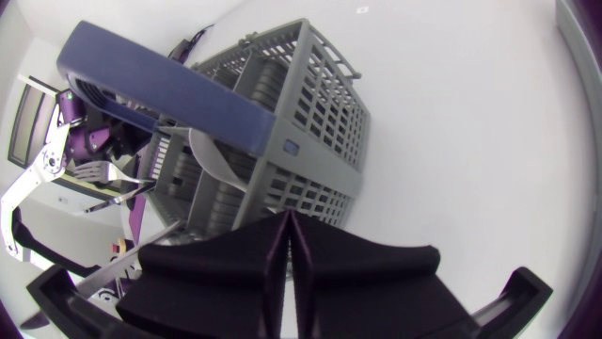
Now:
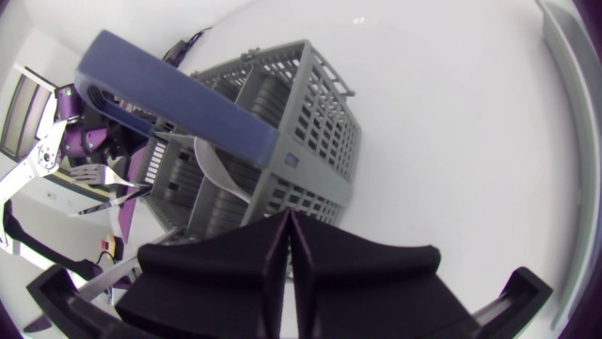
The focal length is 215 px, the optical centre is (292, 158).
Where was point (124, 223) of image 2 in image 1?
[135, 225]
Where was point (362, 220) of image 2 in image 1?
[373, 214]
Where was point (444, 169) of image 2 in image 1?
[458, 158]
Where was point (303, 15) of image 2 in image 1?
[304, 5]
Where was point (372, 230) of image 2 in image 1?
[384, 223]
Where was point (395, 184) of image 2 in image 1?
[407, 174]
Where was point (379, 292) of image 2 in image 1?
on the gripper
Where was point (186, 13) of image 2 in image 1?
[187, 12]
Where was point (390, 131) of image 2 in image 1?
[400, 118]
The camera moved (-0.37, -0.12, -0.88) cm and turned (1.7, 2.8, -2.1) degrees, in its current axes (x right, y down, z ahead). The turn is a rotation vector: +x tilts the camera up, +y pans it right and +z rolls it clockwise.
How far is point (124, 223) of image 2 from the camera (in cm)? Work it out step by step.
In image 1: (135, 225)
Lens distortion: too large to triangulate
Estimated depth ≈ 56.8 cm
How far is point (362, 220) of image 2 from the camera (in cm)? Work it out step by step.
In image 1: (373, 214)
Lens distortion: too large to triangulate
Estimated depth ≈ 17.5 cm
